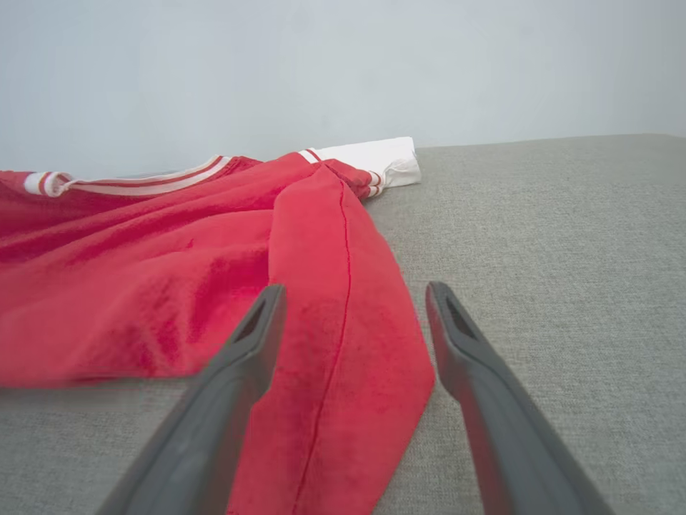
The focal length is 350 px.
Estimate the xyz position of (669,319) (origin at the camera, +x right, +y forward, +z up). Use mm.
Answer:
(171, 165, -32)

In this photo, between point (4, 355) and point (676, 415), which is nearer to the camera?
point (676, 415)

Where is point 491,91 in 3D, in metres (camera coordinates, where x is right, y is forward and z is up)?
(0.218, 0.511, 0.243)

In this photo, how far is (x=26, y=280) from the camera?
23.3 cm

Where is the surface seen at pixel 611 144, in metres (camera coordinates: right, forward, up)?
(0.287, 0.357, 0.122)

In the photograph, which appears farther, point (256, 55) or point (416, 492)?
point (256, 55)

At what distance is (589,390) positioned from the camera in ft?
0.474

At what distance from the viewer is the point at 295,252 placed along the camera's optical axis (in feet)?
0.572

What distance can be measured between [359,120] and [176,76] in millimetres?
290

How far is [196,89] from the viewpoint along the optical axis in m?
0.577

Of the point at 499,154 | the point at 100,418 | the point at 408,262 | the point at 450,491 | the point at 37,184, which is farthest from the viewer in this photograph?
the point at 499,154

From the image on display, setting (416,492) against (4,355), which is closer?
(416,492)

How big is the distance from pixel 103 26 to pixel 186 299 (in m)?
0.572

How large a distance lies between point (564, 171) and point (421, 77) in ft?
0.957

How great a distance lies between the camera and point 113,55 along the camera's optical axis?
0.566 m

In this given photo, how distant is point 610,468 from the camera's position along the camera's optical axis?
121 mm

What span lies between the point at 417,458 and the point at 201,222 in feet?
0.665

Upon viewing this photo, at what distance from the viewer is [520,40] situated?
47.0 centimetres

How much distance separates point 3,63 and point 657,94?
3.324ft

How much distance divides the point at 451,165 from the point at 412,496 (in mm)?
297

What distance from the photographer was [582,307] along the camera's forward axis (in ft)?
0.588

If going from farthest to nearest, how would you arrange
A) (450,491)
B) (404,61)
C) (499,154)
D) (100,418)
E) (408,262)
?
(404,61) > (499,154) > (408,262) > (100,418) > (450,491)

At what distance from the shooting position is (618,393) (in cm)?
14.1
